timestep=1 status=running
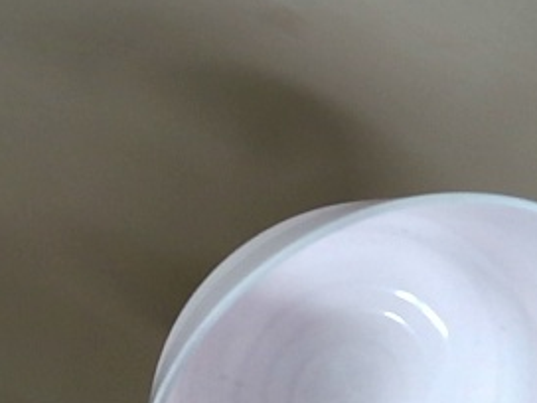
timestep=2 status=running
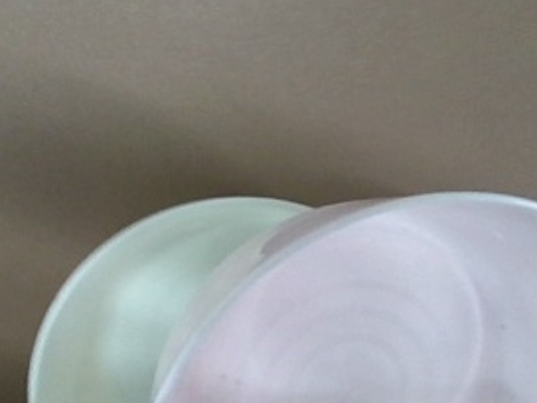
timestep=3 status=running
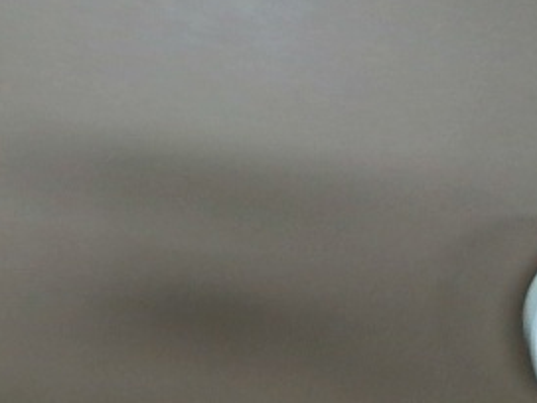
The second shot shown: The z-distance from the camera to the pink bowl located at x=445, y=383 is 216 millimeters.
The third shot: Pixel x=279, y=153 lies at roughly 467 millimeters from the camera.
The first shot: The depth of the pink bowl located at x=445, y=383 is 216 millimeters.
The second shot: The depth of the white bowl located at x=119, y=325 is 233 millimeters.
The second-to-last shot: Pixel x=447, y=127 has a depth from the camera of 256 millimeters.
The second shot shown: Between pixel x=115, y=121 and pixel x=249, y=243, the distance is 82 millimeters.
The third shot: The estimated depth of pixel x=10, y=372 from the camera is 485 millimeters.
